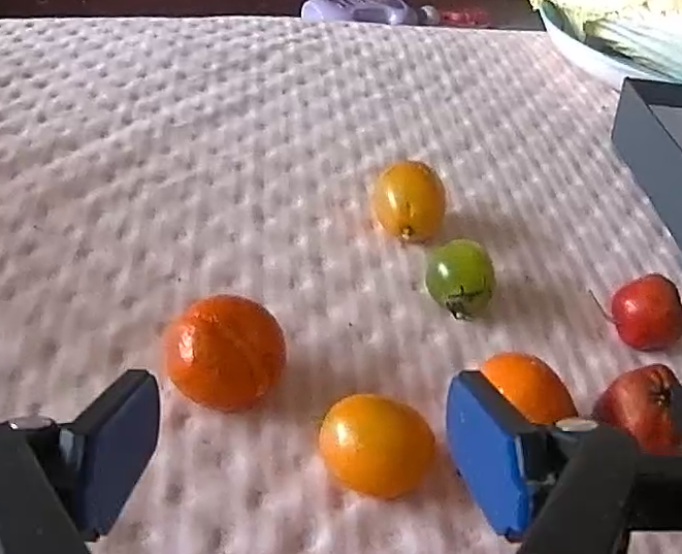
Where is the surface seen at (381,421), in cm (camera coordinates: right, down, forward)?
(1.2, 4.3, 22.7)

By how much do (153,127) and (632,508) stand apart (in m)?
0.360

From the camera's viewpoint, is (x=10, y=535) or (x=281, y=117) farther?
(x=281, y=117)

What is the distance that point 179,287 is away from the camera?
12.01 inches

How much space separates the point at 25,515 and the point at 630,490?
7.2 centimetres

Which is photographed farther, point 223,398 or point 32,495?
point 223,398

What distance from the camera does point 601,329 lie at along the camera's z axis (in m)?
0.308

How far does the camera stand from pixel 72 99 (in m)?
0.425

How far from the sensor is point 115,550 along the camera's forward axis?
20.9cm

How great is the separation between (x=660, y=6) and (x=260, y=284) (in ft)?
1.228

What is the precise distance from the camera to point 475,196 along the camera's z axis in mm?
382

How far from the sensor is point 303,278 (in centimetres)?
31.9

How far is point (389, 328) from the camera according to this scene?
29.9cm

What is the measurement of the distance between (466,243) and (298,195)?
0.096 meters

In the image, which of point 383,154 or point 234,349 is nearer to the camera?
point 234,349

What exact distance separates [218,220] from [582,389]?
17.5 centimetres

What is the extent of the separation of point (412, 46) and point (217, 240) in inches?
10.47

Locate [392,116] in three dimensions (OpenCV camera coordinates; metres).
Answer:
(0.031, -0.094, 0.444)

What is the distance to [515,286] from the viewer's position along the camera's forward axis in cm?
32.7

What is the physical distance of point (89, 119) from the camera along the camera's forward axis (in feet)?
1.332

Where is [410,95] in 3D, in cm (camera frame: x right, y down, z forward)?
(4.3, -11.2, 46.8)

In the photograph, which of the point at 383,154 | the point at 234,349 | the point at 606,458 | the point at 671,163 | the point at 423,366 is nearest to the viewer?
the point at 606,458

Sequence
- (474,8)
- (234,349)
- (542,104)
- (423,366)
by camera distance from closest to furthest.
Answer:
1. (234,349)
2. (423,366)
3. (542,104)
4. (474,8)
